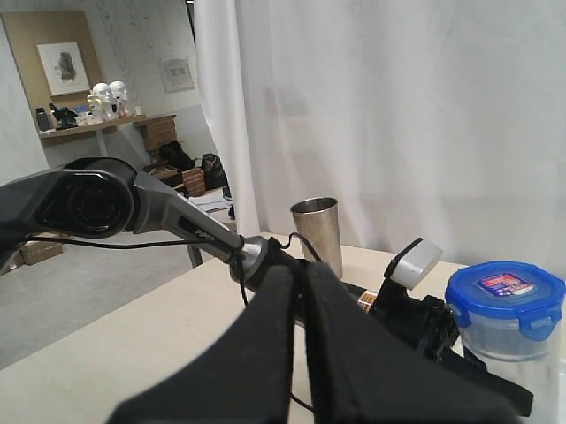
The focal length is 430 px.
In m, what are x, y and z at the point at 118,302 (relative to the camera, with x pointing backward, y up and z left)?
(-2.773, -0.679, 1.037)

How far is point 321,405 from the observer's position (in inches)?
3.40

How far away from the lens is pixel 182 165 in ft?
17.76

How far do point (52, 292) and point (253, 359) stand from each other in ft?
11.50

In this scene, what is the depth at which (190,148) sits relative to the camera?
572.4 cm

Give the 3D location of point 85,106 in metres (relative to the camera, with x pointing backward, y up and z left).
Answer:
(-4.661, 0.942, 2.087)

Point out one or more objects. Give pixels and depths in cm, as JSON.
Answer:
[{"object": "wall shelf", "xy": [98, 132], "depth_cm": 470.5}]

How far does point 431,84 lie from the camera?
743mm

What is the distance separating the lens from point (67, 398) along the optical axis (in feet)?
2.03

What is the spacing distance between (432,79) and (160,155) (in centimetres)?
488.2

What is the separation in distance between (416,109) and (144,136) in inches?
189.48

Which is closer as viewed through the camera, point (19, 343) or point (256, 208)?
point (256, 208)

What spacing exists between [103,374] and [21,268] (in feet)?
12.03

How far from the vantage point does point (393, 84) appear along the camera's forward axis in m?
0.79

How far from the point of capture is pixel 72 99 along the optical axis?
4.70 metres

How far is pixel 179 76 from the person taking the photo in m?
5.62

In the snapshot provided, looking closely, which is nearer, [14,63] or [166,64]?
[14,63]
